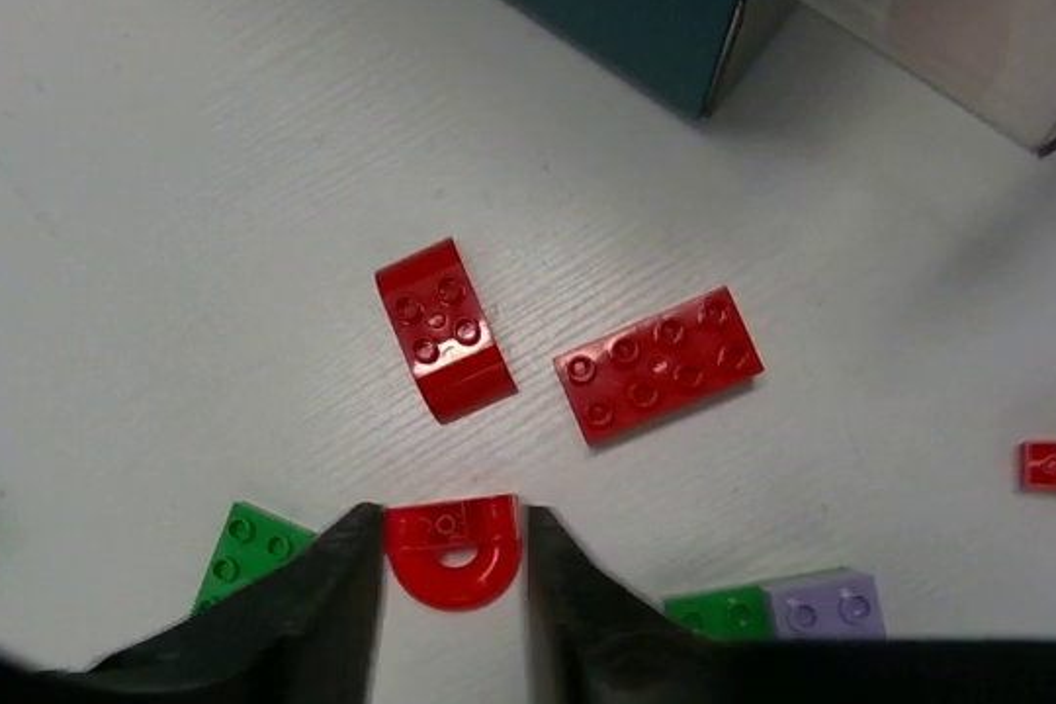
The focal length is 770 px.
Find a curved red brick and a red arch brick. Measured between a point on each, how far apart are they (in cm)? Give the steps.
Curved red brick: pixel (444, 331), depth ~ 27.0 cm
Red arch brick: pixel (448, 552), depth ~ 27.8 cm
Offset across the image ~ 7.9 cm
Depth offset = 27.8 - 27.0 = 0.8 cm
Distance = sqrt(offset across the image**2 + depth offset**2) = sqrt(7.9**2 + 0.8**2) = 7.9 cm
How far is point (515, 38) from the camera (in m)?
0.29
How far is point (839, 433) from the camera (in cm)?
26.6
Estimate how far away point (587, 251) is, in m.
0.28
